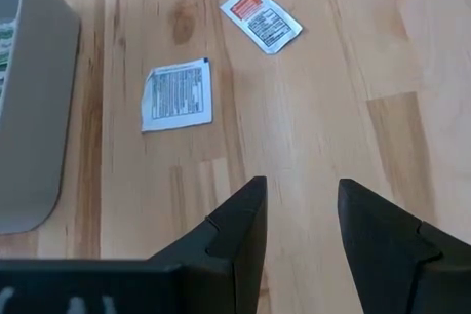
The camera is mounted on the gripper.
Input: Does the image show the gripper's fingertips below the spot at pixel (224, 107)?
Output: yes
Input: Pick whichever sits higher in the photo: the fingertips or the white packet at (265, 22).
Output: the white packet at (265, 22)
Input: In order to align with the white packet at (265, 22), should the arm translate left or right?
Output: left
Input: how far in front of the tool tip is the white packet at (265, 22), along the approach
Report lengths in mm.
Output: 161 millimetres
